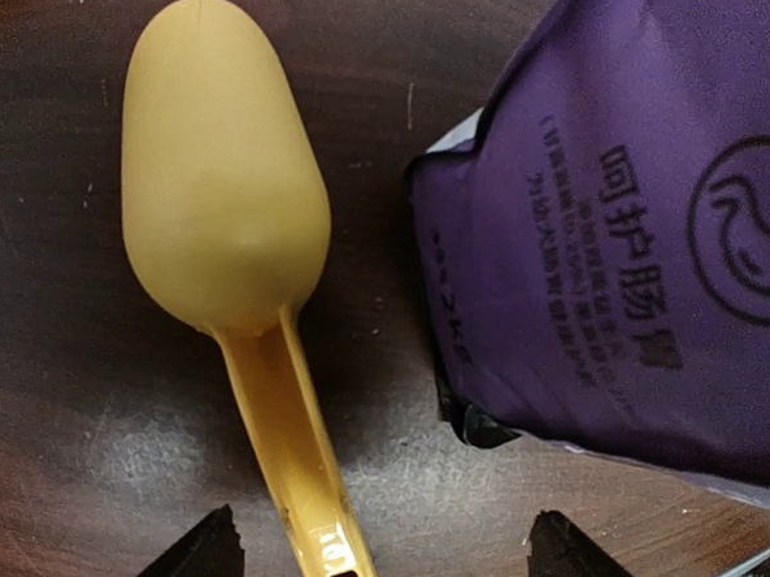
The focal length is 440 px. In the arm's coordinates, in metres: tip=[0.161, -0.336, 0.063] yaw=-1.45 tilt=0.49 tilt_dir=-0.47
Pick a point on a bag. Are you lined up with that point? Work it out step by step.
Bag: pixel (599, 213)
Going straight down, the gripper lands at: (342, 461)
Offset right in the picture ≈ 0.023 m
Offset up in the picture ≈ 0.069 m
Picture right, in the arm's axes = (cos(yaw), sin(yaw)) = (cos(-1.45), sin(-1.45)) = (0.121, -0.993)
Picture up, in the arm's axes = (-sin(yaw), cos(yaw)) = (0.993, 0.121)
Move = offset right × picture right + offset up × picture up = 0.023 × (0.121, -0.993) + 0.069 × (0.993, 0.121) = (0.071, -0.014) m
Target = tip + move = (0.161, -0.336) + (0.071, -0.014) = (0.232, -0.350) m
Distance to move = √(0.071² + (-0.014)²) = 0.072 m
Lined up (within 0.02 m)? 0.072 ≥ 0.02, so no
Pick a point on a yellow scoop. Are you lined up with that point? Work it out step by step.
Yellow scoop: pixel (227, 208)
Going straight down, the gripper lands at: (342, 461)
Offset right in the picture ≈ -0.034 m
Offset up in the picture ≈ 0.077 m
Picture right, in the arm's axes = (cos(yaw), sin(yaw)) = (cos(-1.45), sin(-1.45)) = (0.121, -0.993)
Picture up, in the arm's axes = (-sin(yaw), cos(yaw)) = (0.993, 0.121)
Move = offset right × picture right + offset up × picture up = -0.034 × (0.121, -0.993) + 0.077 × (0.993, 0.121) = (0.072, 0.043) m
Target = tip + move = (0.161, -0.336) + (0.072, 0.043) = (0.233, -0.293) m
Distance to move = √(0.072² + 0.043²) = 0.084 m
Lined up (within 0.02 m)? 0.084 ≥ 0.02, so no
